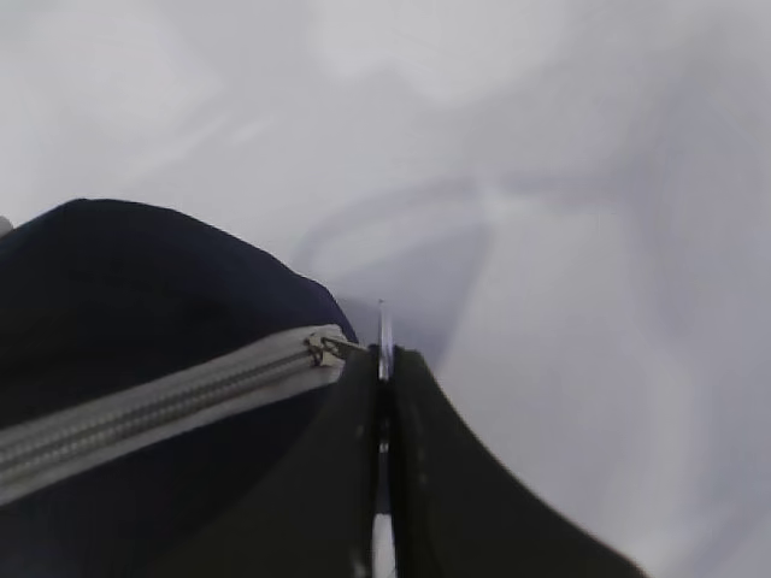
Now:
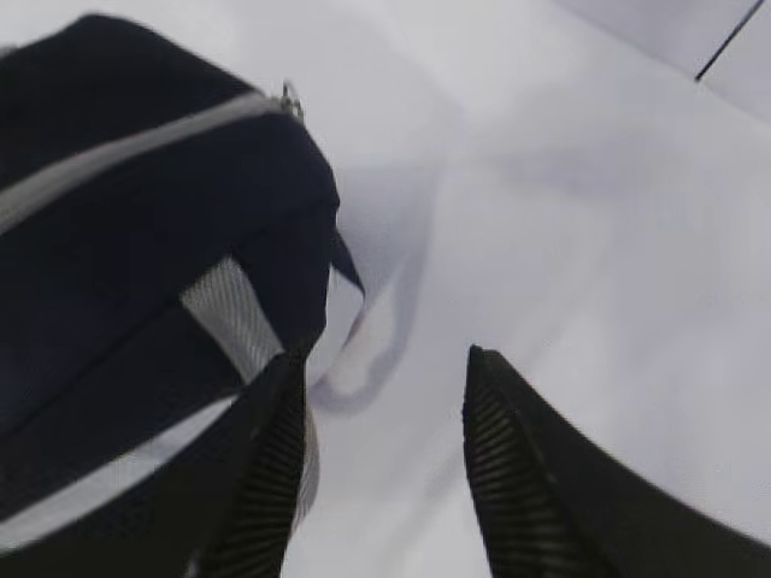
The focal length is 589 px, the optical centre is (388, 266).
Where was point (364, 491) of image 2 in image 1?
hidden
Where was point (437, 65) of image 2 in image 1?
[404, 42]
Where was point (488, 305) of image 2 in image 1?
[534, 288]
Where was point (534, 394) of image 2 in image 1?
on the gripper
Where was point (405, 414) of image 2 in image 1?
hidden
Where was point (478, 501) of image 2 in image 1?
on the gripper
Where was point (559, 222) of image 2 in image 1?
[591, 169]
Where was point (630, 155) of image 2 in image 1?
[653, 70]
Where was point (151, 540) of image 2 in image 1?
on the gripper
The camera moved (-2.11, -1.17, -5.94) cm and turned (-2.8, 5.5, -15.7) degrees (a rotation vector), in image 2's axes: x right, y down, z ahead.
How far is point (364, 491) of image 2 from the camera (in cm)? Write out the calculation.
Same point in image 1: hidden, so can't triangulate
Depth by eye ≈ 35.0 cm
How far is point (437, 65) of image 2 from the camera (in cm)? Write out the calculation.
Same point in image 1: (404, 42)
Lens distortion: small
With the camera's turn undone = (404, 42) rotated by (2.8, -5.5, 15.7) degrees = (413, 15)
Shift in y = 15 − 65 = -50 px
Pixels from centre = 15 − 266 = -251 px
Depth = (focal length × move down − pixels from centre × move ahead) ÷ shift = (589 × (-1.17) − (-251) × (-5.94)) ÷ (-50) = (-689.13 − 1490.94) ÷ (-50) = -2180.07 ÷ (-50) = 43.6 cm
